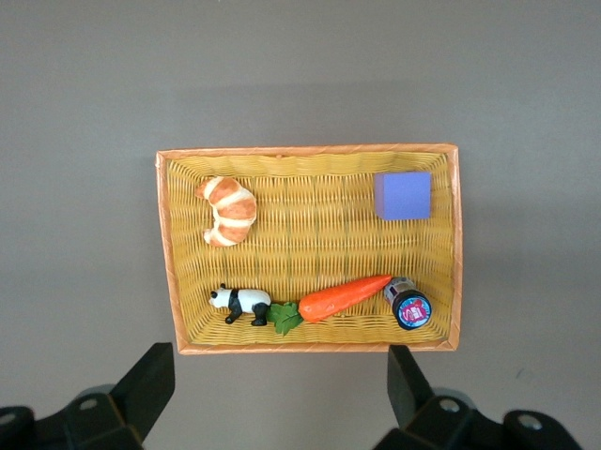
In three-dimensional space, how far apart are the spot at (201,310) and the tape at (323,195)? Can't see any tape
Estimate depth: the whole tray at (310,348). 509 mm
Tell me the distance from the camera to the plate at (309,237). No plate in view
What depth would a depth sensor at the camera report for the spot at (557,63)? 512 mm
